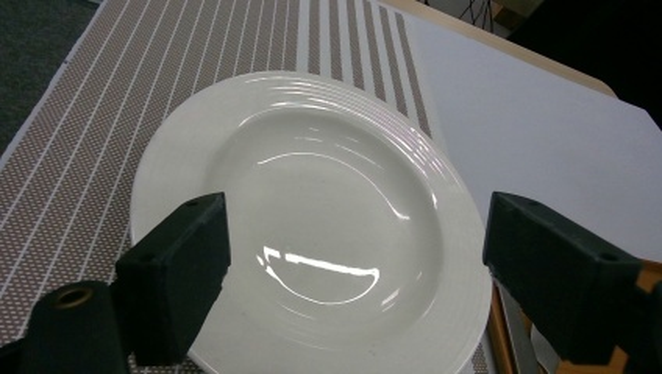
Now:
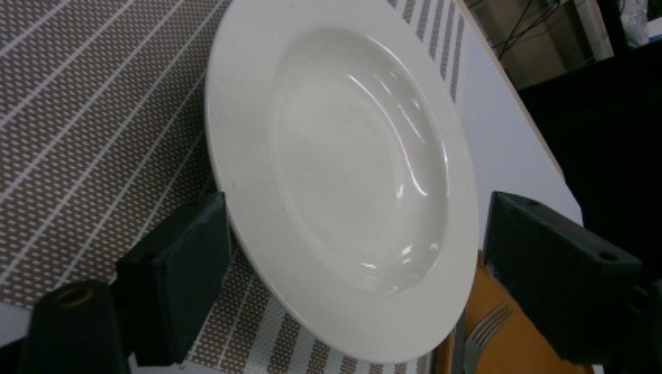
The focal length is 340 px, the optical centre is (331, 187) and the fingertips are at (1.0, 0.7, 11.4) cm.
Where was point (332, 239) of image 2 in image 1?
[319, 309]
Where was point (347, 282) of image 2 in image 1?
[338, 350]
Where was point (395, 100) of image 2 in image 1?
[342, 146]
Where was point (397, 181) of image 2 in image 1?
[372, 215]
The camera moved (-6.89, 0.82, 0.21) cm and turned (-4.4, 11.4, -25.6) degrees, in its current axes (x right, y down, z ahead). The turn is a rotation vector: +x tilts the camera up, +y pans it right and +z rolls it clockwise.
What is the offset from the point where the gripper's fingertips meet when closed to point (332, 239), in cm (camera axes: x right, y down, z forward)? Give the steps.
Match in image 1: (319, 309)
Lens distortion: small
With the camera's turn undone = (319, 309) rotated by (4.4, -11.4, 25.6) degrees = (206, 253)
Parallax in x = 206 - 332 = -126 px
Pixels from centre = 206 - 331 = -125 px
Depth = (focal length * move right - pixels from centre * move ahead) / parallax = (340 * (-6.89) - (-125) * 0.21) / (-126) = (-2342.6 - (-26.25)) / (-126) = -2316.35 / (-126) = 18.4 cm
Right of the camera = (x - centre x) * depth / focal length = (332 - 331) * 18.4 / 340 = 0.1 cm
Down from the camera = (y - centre y) * depth / focal length = (239 - 187) * 18.4 / 340 = 2.8 cm
From the fingertips = (right, down, depth) - fingertips = (0.1, 2.8, 18.4) - (1.0, 0.7, 11.4) = (-0.9, 2.1, 7.0) cm
Between the fingers? no
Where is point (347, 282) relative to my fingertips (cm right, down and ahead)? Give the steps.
Match in image 1: (338, 350)
Lens distortion: small
With the camera's turn undone = (338, 350) rotated by (4.4, -11.4, 25.6) degrees = (206, 297)
Parallax in x = 206 - 347 = -141 px
Pixels from centre = 206 - 331 = -125 px
Depth = (focal length * move right - pixels from centre * move ahead) / parallax = (340 * (-6.89) - (-125) * 0.21) / (-141) = (-2342.6 - (-26.25)) / (-141) = -2316.35 / (-141) = 16.4 cm
Right of the camera = (x - centre x) * depth / focal length = (347 - 331) * 16.4 / 340 = 0.8 cm
Down from the camera = (y - centre y) * depth / focal length = (282 - 187) * 16.4 / 340 = 4.6 cm
From the fingertips = (right, down, depth) - fingertips = (0.8, 4.6, 16.4) - (1.0, 0.7, 11.4) = (-0.2, 3.9, 5.0) cm
Between the fingers? no
